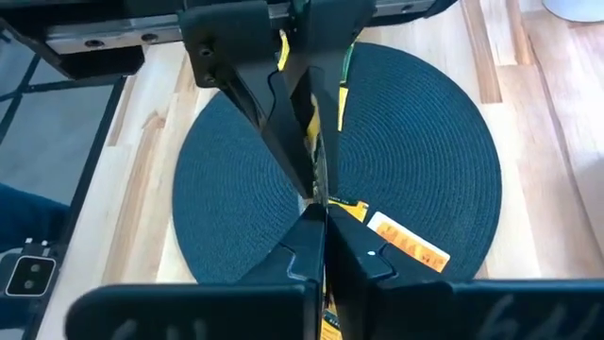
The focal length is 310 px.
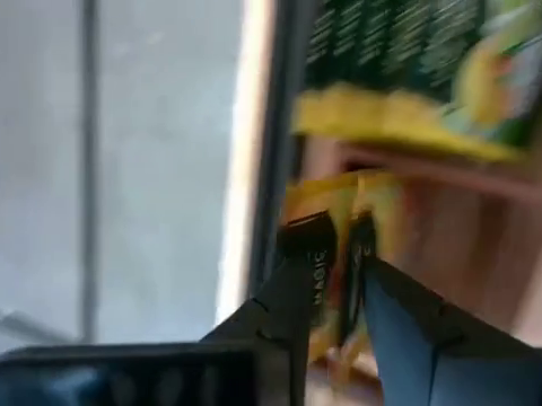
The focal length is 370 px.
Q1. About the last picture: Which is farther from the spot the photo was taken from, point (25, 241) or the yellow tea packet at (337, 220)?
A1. point (25, 241)

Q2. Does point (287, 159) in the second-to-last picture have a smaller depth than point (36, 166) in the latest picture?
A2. yes

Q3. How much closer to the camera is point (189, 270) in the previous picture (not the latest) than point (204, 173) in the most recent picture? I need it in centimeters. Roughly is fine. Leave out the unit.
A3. 86

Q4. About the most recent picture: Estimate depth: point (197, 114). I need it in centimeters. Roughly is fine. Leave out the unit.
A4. 120

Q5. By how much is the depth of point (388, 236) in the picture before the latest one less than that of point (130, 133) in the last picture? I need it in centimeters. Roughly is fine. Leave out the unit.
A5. 101

